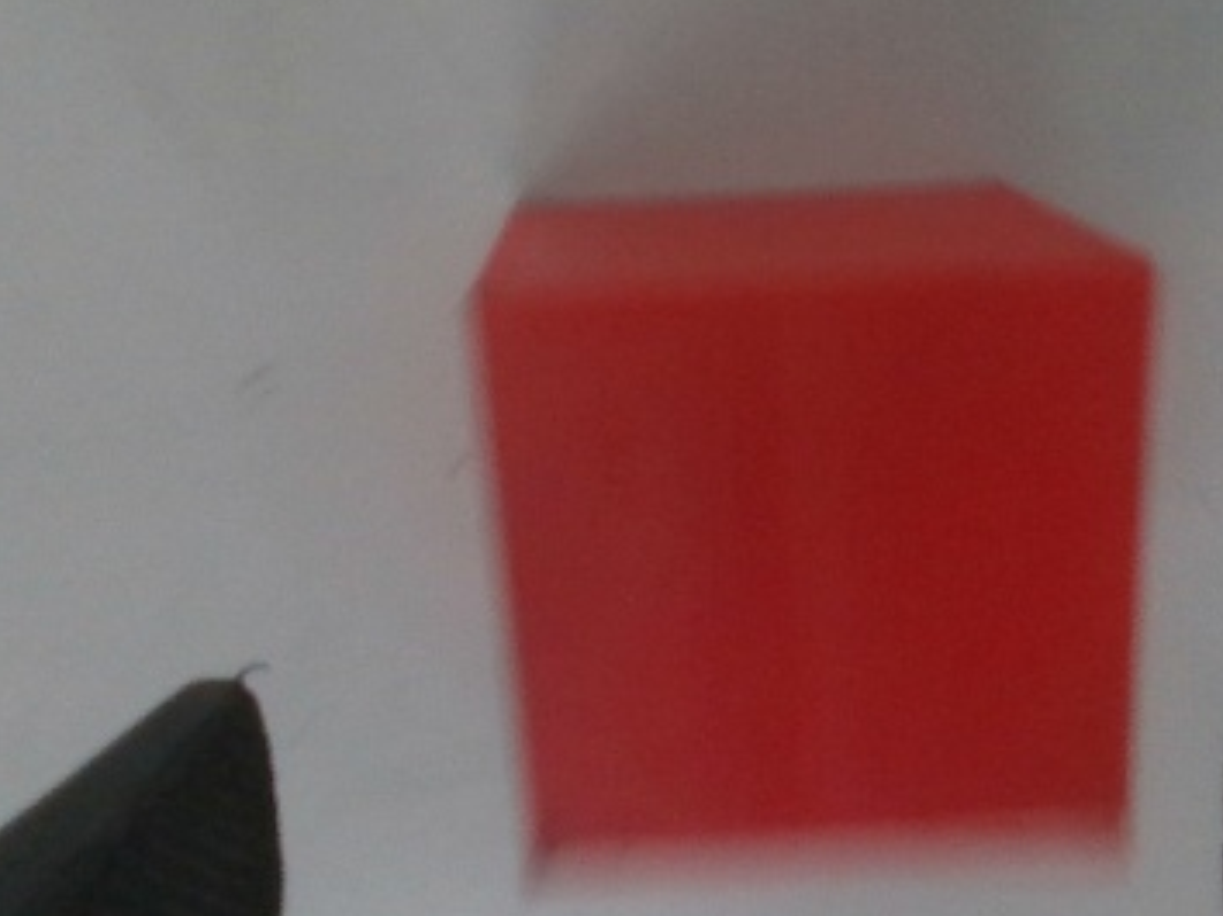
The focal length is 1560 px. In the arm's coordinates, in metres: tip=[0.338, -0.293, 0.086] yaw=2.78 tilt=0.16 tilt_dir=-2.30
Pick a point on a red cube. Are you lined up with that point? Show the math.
Red cube: pixel (803, 537)
Spot straight below the gripper: (743, 648)
Offset right in the image ≈ 0.006 m
Offset up in the image ≈ 0.010 m
Image right, in the arm's axes = (cos(yaw), sin(yaw)) = (cos(2.78), sin(2.78)) = (-0.935, 0.354)
Image up, in the arm's axes = (-sin(yaw), cos(yaw)) = (-0.354, -0.935)
Move = offset right × image right + offset up × image up = 0.006 × (-0.935, 0.354) + 0.010 × (-0.354, -0.935) = (-0.009, -0.007) m
Target = tip + move = (0.338, -0.293) + (-0.009, -0.007) = (0.329, -0.300) m
Distance to move = √((-0.009)² + (-0.007)²) = 0.011 m
Lined up (within 0.02 m)? 0.011 < 0.02, so yes
